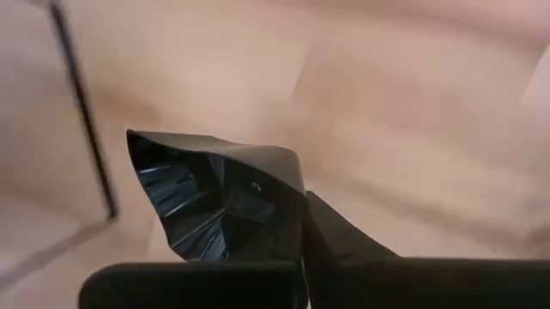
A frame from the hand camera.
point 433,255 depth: 22.2 centimeters.
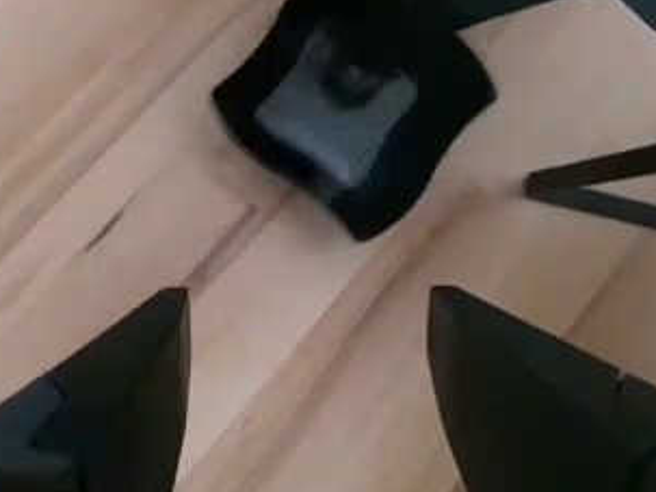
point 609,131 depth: 35.0 centimeters.
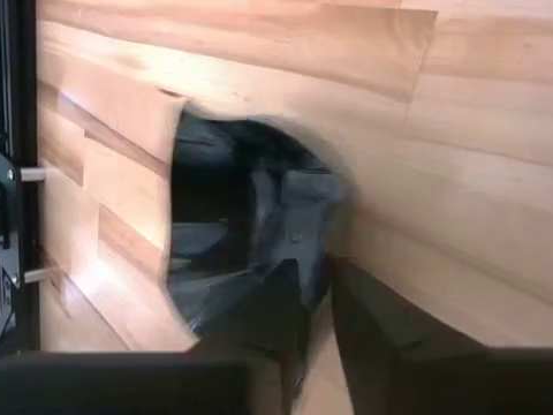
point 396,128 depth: 12.2 centimeters.
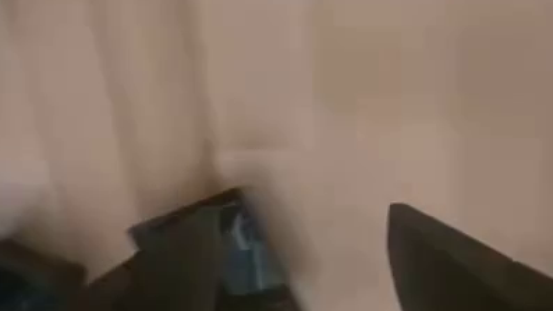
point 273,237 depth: 19.9 centimeters.
